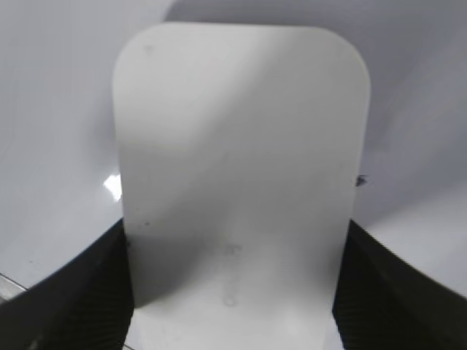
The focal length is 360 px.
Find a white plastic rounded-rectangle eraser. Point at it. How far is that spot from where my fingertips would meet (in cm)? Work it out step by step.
Where the fingertips would meet: pixel (231, 236), depth ≈ 12.1 cm
White plastic rounded-rectangle eraser: pixel (241, 119), depth ≈ 8.7 cm
Forward = object depth − fingertip depth = 8.7 − 12.1 = -3.4 cm
Right of the fingertips ≈ 0.3 cm
Down from the fingertips ≈ -3.6 cm
Distance = √(forward² + right² + down²) = √((-3.4)² + 0.3² + (-3.6)²) = 5.0 cm
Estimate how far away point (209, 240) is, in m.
0.10
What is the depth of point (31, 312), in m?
0.07
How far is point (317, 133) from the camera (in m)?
0.09
